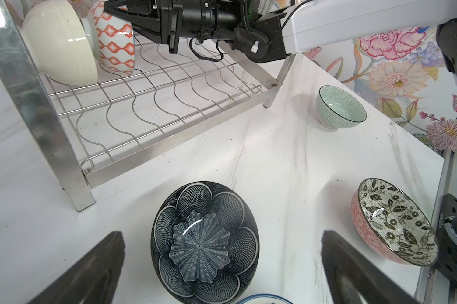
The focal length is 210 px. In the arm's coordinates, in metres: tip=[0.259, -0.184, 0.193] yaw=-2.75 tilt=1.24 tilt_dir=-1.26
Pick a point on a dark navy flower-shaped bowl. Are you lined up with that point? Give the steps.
Dark navy flower-shaped bowl: at (204, 243)
Spot straight below the gripper: (186, 291)
Error right in the image ≈ 0.019 m
Error up in the image ≈ 0.049 m
Image right, in the arm's axes = (cos(yaw), sin(yaw)) = (cos(-2.75), sin(-2.75)) = (-0.924, -0.382)
Image up, in the arm's axes = (-sin(yaw), cos(yaw)) = (0.382, -0.924)
Move = error right × image right + error up × image up = 0.019 × (-0.924, -0.382) + 0.049 × (0.382, -0.924) = (0.001, -0.053) m
New position = tip + move = (0.259, -0.184) + (0.001, -0.053) = (0.260, -0.237) m
Distance to move = √(0.001² + (-0.053)²) = 0.053 m
Lined up (within 0.02 m)? 0.053 ≥ 0.02, so no
